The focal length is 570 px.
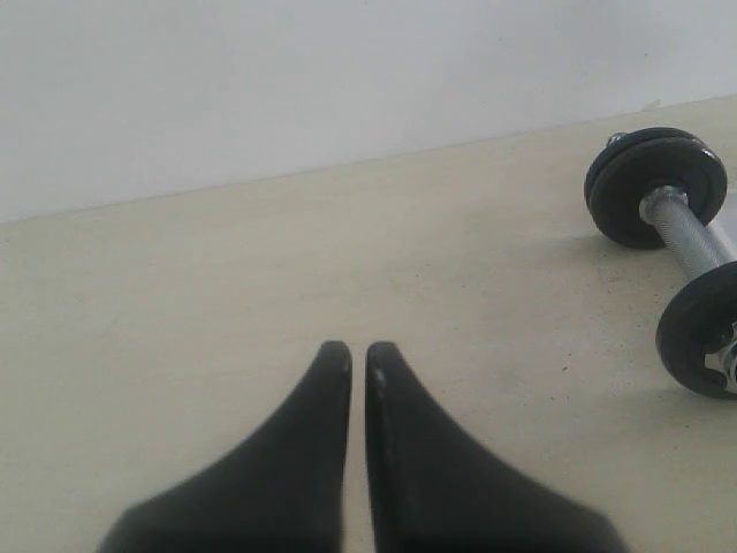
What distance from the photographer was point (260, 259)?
0.524 m

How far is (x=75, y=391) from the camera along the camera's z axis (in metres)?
0.413

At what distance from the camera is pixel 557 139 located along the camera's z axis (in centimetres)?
63.0

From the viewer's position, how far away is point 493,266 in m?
0.449

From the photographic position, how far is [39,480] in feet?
1.140

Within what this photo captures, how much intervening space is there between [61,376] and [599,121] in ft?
1.950

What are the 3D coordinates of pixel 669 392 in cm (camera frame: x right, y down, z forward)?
(16.9, 7.9, 31.8)

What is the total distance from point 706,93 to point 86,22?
671 mm

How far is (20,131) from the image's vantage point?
0.620m

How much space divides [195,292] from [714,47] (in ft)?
1.984

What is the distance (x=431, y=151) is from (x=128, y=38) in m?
0.342

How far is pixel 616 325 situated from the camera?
14.55 inches

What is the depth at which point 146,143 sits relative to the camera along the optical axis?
2.091ft

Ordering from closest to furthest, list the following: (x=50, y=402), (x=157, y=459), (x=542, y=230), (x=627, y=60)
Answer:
1. (x=157, y=459)
2. (x=50, y=402)
3. (x=542, y=230)
4. (x=627, y=60)

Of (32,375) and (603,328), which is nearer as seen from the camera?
(603,328)

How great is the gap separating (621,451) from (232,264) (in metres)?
0.356

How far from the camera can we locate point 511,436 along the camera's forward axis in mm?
312

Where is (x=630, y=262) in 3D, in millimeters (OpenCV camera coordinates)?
(195, 8, 423)

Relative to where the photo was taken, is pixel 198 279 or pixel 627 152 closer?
pixel 627 152

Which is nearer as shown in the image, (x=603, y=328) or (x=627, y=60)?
(x=603, y=328)

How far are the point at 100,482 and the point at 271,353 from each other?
0.129m

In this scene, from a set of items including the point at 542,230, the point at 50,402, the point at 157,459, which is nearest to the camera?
the point at 157,459

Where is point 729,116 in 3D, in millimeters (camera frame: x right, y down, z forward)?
(380, -140, 599)
